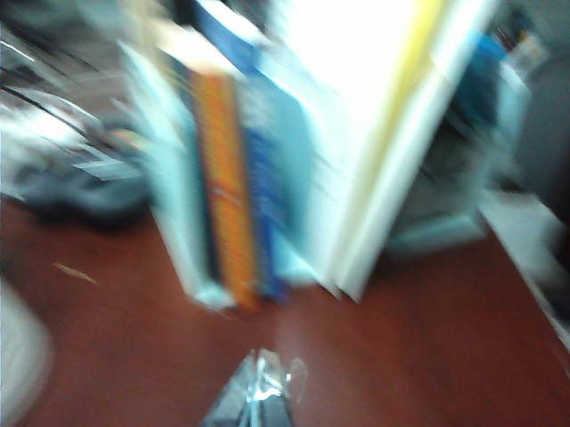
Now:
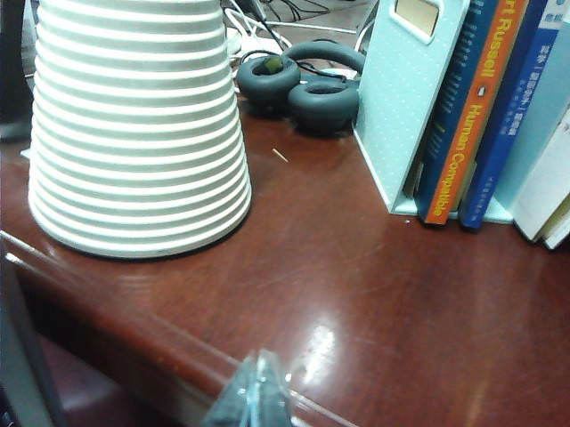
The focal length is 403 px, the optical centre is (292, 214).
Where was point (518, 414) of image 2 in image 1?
out of view
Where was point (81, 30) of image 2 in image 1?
out of view
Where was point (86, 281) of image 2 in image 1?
out of view
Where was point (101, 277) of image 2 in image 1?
out of view
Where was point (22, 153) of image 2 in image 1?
out of view
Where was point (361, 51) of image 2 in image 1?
hidden
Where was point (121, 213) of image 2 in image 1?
out of view
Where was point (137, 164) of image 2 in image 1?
out of view
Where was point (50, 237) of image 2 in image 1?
out of view
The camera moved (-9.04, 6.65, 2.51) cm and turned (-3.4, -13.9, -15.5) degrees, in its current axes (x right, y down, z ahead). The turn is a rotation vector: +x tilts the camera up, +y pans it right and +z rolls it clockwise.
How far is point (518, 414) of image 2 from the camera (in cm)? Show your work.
Match in image 1: out of view, so can't triangulate
Depth ≈ 22.0 cm
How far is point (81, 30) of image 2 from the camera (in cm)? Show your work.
Match in image 1: out of view, so can't triangulate
Depth ≈ 21.4 cm
